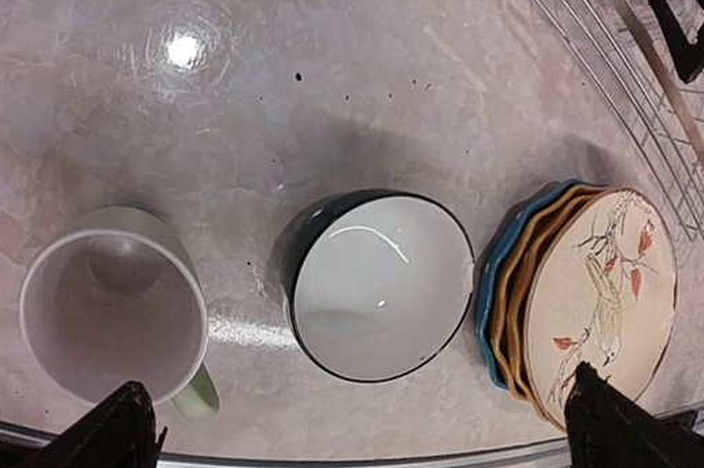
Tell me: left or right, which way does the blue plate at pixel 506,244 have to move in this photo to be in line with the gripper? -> left
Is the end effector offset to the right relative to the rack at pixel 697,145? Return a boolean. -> false
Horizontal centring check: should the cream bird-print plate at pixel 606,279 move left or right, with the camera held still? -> left
